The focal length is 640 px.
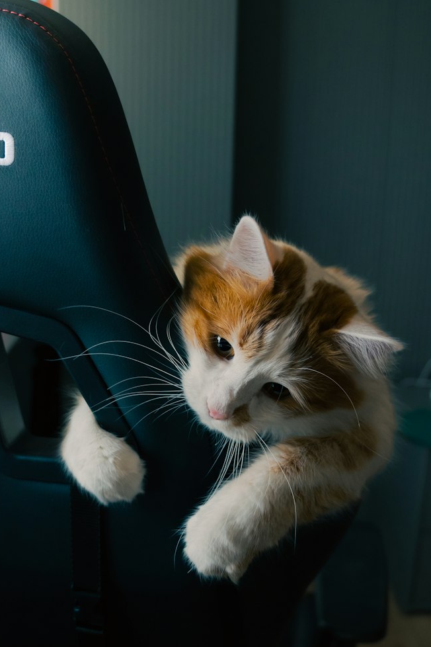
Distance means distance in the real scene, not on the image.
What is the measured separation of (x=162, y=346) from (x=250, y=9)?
2.01 meters

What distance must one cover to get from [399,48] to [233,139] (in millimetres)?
664

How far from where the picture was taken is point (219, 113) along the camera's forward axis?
6.99ft

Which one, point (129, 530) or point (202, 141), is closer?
point (129, 530)

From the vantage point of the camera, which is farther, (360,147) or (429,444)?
(360,147)

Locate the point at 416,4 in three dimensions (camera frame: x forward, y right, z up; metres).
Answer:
(2.23, 0.67, 1.07)

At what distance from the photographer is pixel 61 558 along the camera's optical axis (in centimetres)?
62

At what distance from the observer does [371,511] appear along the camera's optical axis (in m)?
2.35

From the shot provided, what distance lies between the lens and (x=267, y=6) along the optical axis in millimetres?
2249

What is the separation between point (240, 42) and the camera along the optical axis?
7.44 feet

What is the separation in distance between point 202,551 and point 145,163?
172 cm

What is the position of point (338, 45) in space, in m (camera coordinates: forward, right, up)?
(2.27, 0.42, 0.96)

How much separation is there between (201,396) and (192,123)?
159cm

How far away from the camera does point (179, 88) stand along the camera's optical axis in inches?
82.6

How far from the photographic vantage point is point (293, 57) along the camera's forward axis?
7.49 ft

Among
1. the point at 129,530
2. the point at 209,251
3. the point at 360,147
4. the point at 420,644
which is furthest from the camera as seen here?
the point at 360,147

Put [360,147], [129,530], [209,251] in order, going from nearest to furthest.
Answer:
1. [129,530]
2. [209,251]
3. [360,147]

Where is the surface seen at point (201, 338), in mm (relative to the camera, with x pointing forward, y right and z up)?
(782, -18, -18)

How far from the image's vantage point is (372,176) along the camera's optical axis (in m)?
2.37

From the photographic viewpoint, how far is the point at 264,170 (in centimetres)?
238

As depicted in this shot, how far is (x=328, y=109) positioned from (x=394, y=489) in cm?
133

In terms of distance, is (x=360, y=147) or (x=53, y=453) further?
(x=360, y=147)

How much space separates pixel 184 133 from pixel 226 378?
153cm
